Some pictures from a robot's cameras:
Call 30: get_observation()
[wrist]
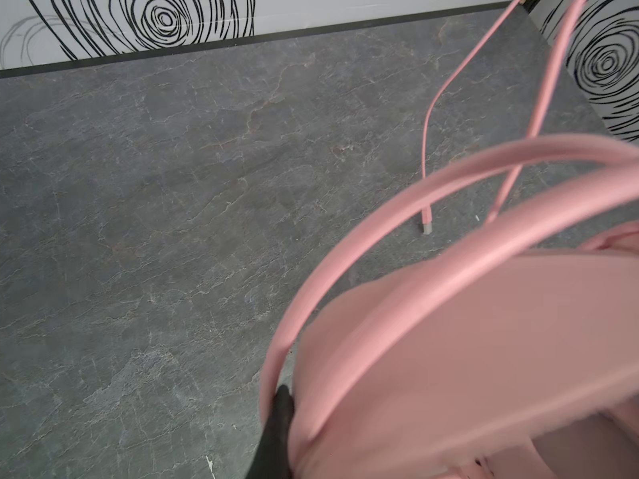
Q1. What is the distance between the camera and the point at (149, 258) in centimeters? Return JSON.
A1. {"result_cm": 32.3}

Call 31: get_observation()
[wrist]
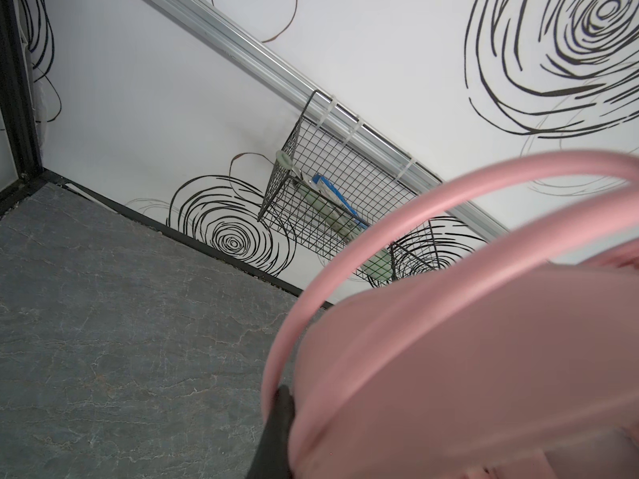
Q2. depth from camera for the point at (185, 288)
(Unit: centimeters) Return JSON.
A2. {"result_cm": 54.7}

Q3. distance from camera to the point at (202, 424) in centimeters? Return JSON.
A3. {"result_cm": 44.2}

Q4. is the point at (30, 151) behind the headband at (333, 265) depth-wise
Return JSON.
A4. {"result": true}

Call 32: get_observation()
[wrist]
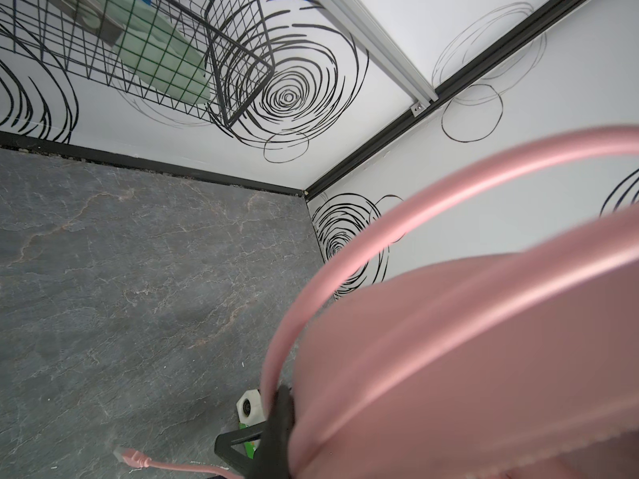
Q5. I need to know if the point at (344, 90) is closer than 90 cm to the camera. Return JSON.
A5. {"result": true}

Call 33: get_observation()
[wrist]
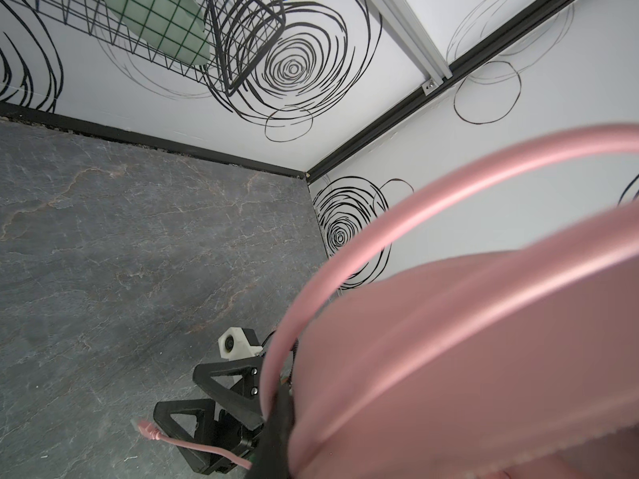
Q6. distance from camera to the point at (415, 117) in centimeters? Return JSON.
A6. {"result_cm": 68.4}

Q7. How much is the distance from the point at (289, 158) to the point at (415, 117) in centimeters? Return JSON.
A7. {"result_cm": 33.7}

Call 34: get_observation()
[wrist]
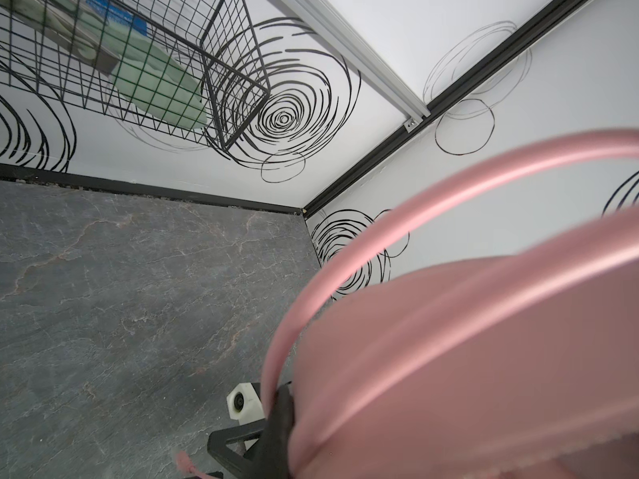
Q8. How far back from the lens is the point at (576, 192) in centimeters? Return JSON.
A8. {"result_cm": 52.1}

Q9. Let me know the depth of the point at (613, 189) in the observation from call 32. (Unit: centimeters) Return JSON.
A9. {"result_cm": 49.5}

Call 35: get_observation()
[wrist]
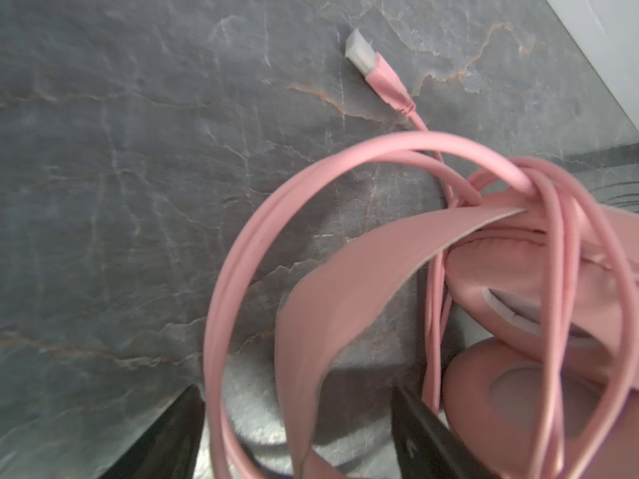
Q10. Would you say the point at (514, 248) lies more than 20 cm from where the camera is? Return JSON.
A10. {"result": false}

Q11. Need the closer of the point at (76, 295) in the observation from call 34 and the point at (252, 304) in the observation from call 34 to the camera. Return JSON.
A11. {"result": "point at (76, 295) in the observation from call 34"}

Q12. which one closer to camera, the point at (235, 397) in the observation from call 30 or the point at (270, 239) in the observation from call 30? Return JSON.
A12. {"result": "point at (235, 397) in the observation from call 30"}

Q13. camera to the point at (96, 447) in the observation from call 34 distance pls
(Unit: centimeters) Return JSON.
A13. {"result_cm": 31.5}

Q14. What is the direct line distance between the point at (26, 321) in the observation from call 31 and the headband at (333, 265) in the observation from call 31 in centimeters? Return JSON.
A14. {"result_cm": 56.4}

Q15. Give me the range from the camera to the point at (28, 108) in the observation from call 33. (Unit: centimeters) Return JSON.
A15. {"result_cm": 37.8}

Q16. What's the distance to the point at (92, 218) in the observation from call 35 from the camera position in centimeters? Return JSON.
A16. {"result_cm": 8.1}

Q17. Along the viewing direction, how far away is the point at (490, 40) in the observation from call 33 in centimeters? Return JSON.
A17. {"result_cm": 56.8}

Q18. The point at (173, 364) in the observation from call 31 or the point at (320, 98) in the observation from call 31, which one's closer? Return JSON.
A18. {"result": "point at (320, 98) in the observation from call 31"}

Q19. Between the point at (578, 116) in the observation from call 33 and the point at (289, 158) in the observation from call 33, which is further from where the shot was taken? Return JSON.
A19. {"result": "point at (289, 158) in the observation from call 33"}

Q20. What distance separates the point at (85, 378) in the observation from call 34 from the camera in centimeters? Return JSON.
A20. {"result_cm": 33.5}

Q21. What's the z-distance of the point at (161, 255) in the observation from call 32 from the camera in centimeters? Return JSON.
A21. {"result_cm": 46.8}

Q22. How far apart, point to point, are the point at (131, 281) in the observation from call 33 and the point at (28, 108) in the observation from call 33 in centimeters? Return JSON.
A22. {"result_cm": 29.5}

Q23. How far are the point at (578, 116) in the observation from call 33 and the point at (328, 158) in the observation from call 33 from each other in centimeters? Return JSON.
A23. {"result_cm": 52.6}

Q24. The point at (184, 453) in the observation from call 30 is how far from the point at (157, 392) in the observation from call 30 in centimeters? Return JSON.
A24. {"result_cm": 6.6}

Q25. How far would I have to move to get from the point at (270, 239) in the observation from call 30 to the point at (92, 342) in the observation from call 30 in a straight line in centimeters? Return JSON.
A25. {"result_cm": 23.5}

